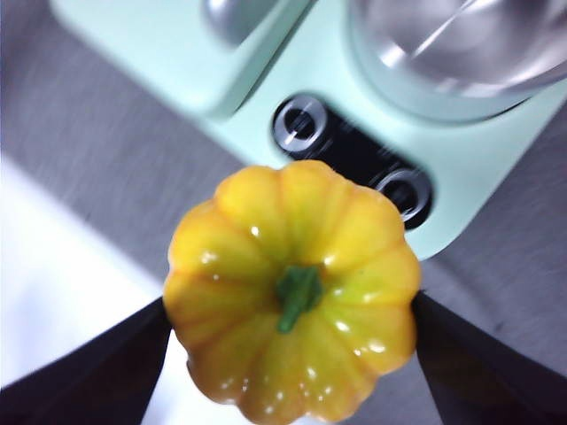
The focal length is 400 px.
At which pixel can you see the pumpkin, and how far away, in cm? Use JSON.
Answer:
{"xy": [291, 288], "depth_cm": 10.1}

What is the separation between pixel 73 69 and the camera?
390mm

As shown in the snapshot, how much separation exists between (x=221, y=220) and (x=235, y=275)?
0.048 ft

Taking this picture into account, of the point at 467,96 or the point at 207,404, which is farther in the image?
the point at 207,404

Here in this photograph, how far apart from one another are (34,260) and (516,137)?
44.0cm

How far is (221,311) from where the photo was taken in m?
0.10

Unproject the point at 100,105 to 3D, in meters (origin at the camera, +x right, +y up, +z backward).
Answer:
(-0.182, 0.101, -0.386)

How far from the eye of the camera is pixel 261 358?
10.0 centimetres

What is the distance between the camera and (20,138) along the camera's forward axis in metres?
0.40

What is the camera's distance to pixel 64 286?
39.5 centimetres

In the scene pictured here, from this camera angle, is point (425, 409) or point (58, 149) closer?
point (425, 409)

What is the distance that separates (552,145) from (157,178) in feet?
1.12

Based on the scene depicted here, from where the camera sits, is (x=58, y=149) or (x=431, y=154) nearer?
(x=431, y=154)

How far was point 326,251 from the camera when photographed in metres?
0.10

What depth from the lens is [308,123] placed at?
27.8cm

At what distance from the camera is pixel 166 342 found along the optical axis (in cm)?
11.4

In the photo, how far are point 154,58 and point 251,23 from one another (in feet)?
0.24

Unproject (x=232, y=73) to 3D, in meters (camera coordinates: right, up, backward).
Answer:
(-0.040, 0.095, -0.276)
